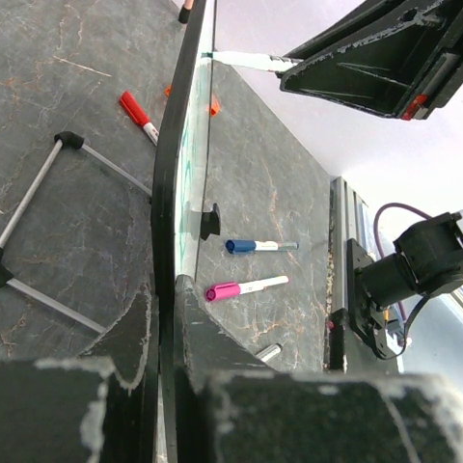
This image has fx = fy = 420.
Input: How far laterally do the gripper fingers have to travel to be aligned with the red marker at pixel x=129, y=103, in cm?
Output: left 4.3
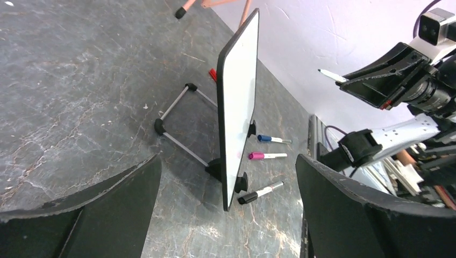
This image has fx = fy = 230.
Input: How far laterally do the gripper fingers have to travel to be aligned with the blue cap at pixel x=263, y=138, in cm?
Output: right 7.4
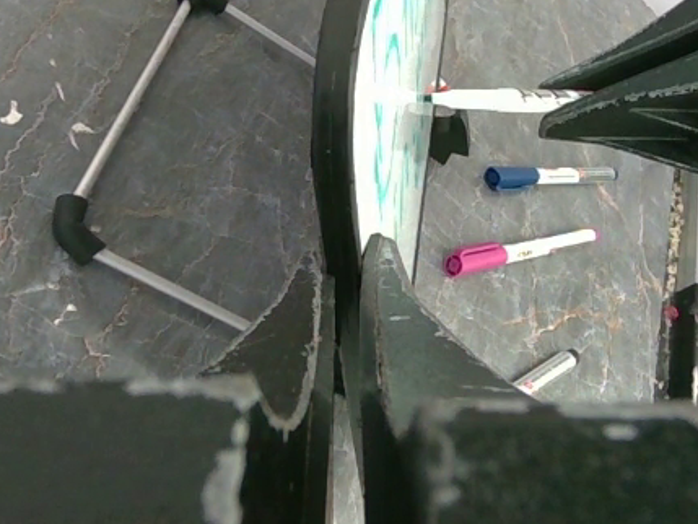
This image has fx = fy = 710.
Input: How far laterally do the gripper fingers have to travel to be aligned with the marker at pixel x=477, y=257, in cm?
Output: right 6.2
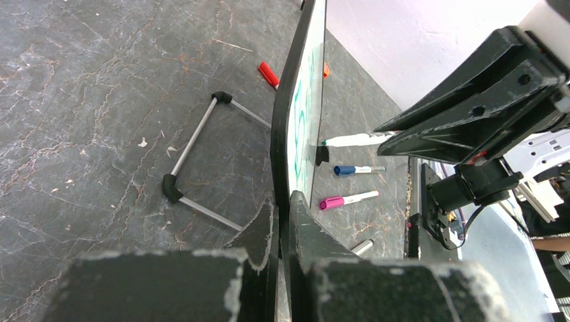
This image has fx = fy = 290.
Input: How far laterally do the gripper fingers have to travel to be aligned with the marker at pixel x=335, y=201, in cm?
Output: right 6.1
